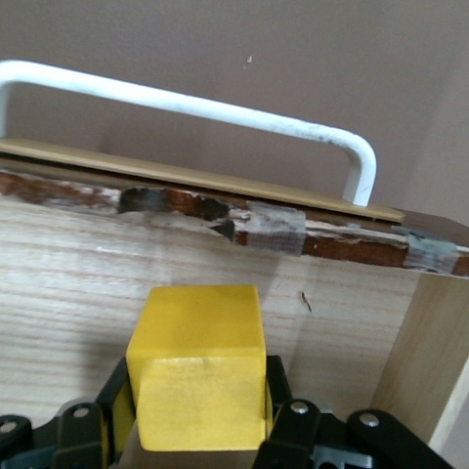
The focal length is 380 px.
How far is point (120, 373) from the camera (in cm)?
14.1
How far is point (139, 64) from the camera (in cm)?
26.7
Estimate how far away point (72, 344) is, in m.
0.21
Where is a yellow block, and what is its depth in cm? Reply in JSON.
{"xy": [197, 349], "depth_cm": 12.7}
